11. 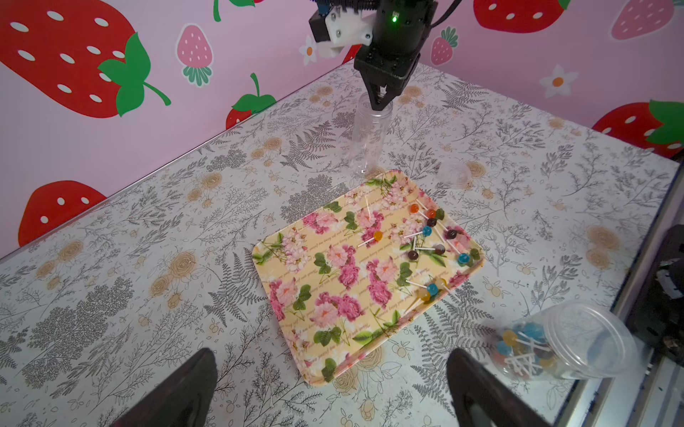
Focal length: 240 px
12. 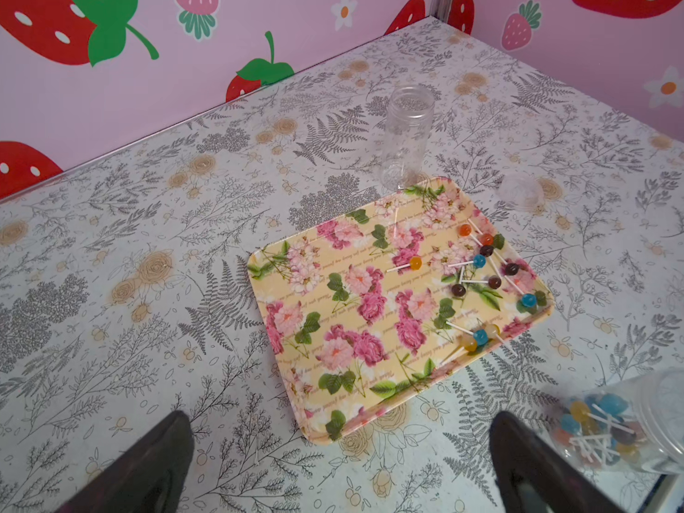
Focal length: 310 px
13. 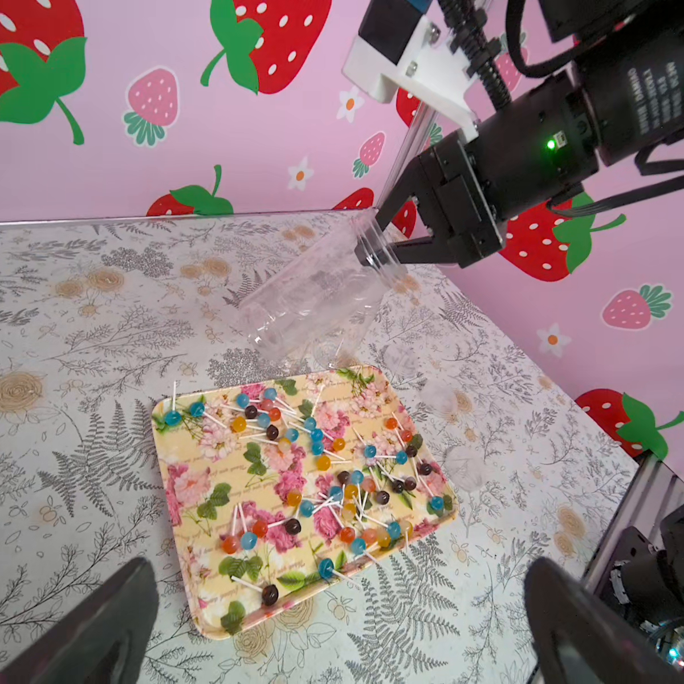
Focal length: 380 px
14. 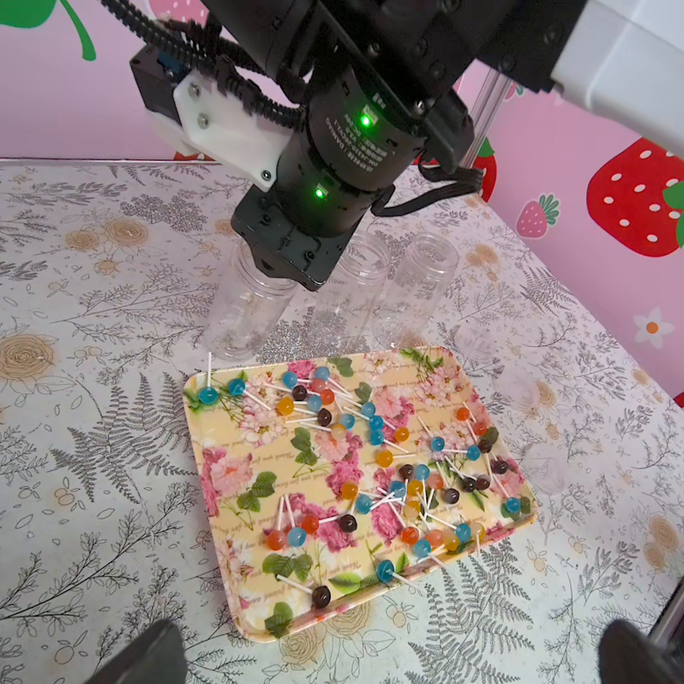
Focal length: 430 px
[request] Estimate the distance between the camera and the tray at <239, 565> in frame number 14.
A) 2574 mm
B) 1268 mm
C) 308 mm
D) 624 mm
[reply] C) 308 mm
